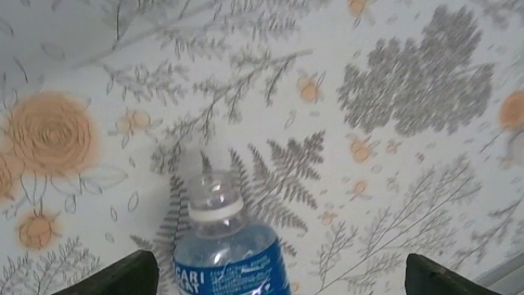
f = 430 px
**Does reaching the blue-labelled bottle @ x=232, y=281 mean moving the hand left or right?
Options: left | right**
left

